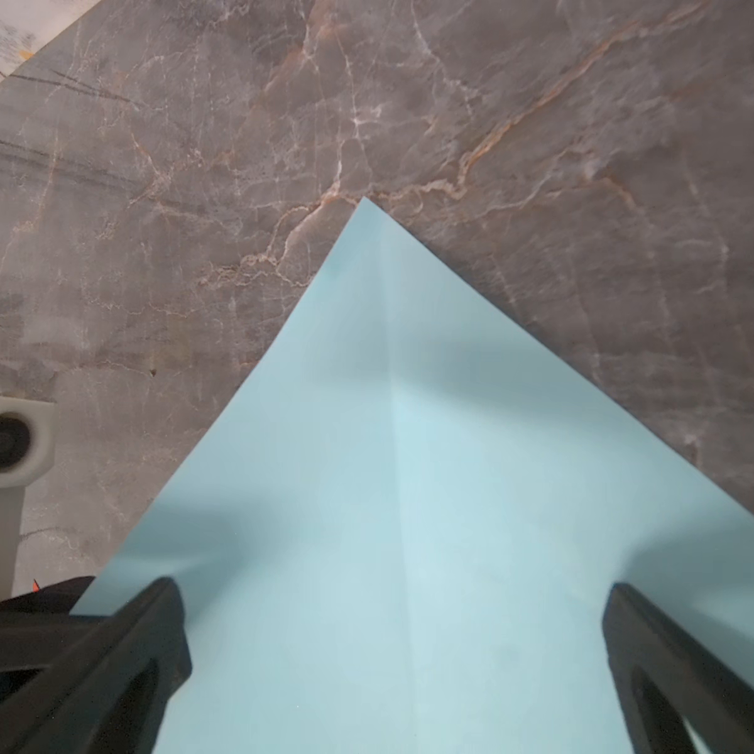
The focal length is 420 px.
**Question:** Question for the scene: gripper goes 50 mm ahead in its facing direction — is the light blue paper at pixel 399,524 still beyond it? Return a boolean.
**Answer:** False

